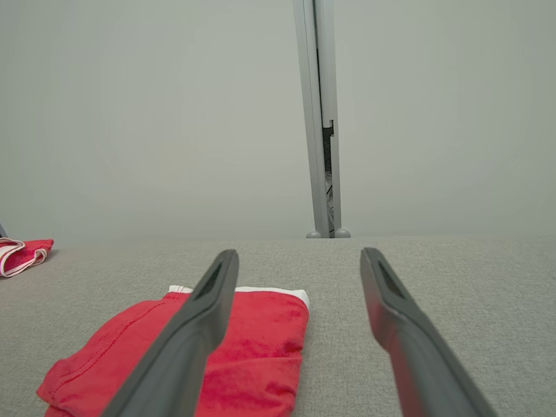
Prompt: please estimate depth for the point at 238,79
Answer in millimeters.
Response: About 641 mm from the camera.

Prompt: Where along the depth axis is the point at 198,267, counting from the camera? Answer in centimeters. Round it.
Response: It's roughly 41 cm from the lens.

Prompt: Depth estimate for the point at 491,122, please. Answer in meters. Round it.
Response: 0.58 m.

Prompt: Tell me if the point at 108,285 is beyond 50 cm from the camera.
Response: nope

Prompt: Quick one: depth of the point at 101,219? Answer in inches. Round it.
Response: About 34 in from the camera.

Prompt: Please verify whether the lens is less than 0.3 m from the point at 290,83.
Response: nope

